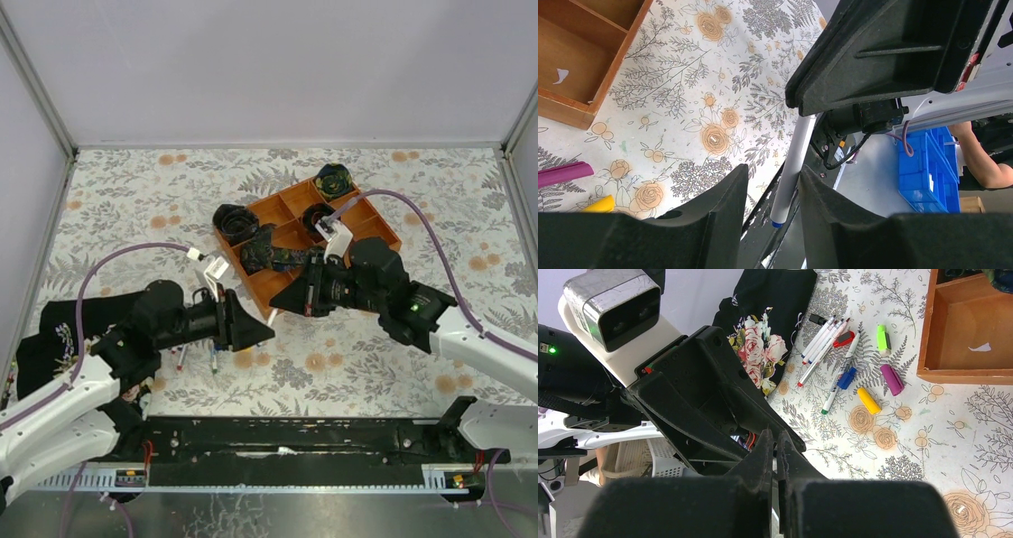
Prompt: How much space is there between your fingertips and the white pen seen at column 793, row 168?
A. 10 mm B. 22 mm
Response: B.

